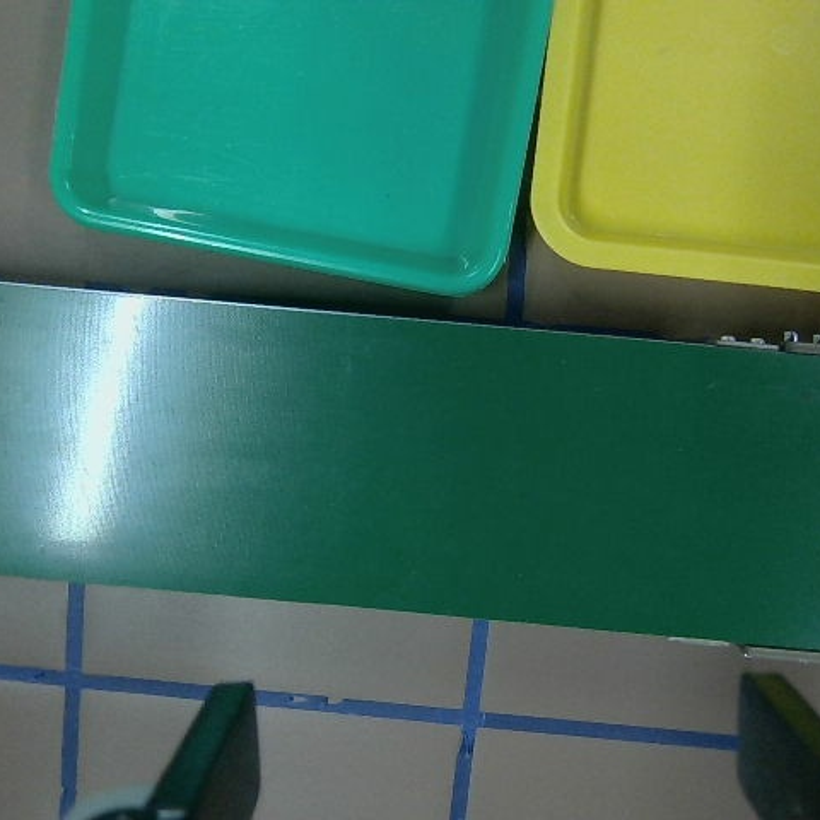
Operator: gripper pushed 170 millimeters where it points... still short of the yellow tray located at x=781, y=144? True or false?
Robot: true
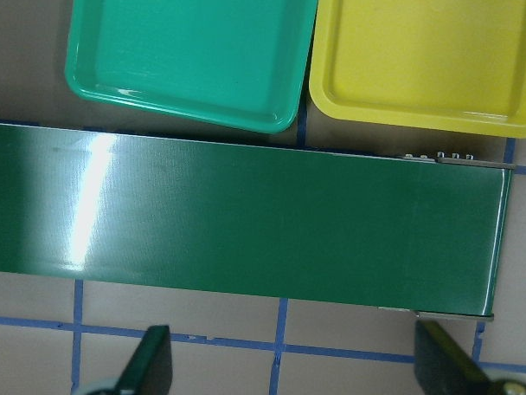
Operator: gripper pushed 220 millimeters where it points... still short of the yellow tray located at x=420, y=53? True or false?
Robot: true
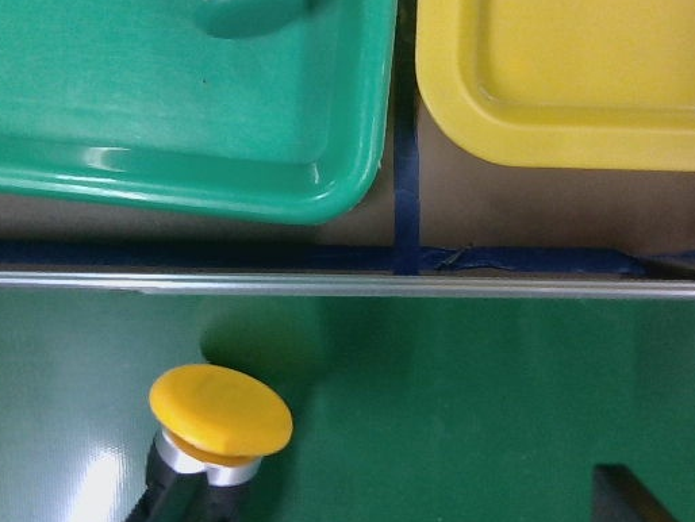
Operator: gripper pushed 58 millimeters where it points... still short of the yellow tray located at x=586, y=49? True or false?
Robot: true
